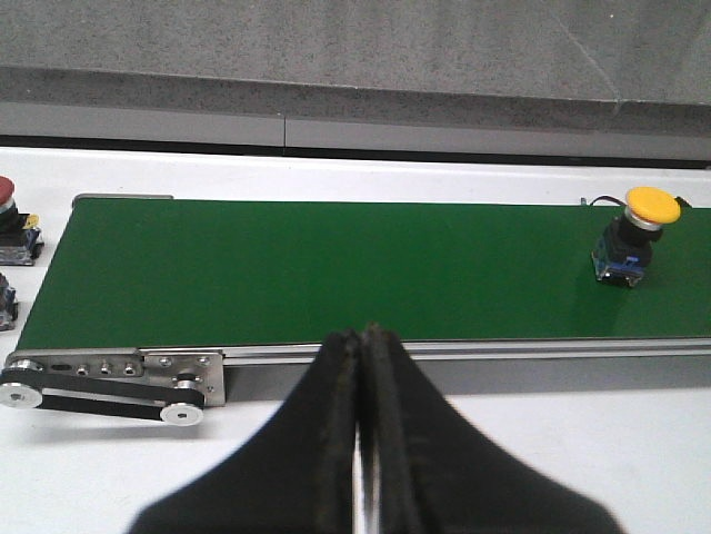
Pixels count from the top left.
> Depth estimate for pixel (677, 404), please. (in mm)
Close to 443 millimetres.
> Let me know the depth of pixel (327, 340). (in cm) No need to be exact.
About 11 centimetres from the camera.
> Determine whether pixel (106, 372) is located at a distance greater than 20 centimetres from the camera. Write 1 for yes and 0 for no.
1
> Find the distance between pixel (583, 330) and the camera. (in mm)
Maybe 399 millimetres.
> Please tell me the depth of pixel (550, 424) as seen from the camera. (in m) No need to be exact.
That's 0.42 metres.
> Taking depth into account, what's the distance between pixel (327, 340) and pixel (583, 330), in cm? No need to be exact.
Approximately 34 centimetres.
